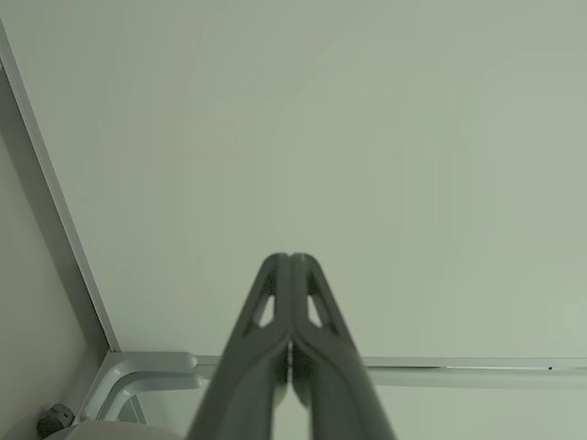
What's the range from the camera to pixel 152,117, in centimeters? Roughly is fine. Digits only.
65
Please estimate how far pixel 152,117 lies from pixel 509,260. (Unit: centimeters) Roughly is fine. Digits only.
60
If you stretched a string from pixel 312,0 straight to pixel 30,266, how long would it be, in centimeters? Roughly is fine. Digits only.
62
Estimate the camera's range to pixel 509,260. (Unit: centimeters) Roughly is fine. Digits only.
75
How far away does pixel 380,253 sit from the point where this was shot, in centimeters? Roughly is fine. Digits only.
76
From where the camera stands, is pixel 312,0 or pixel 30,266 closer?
pixel 312,0
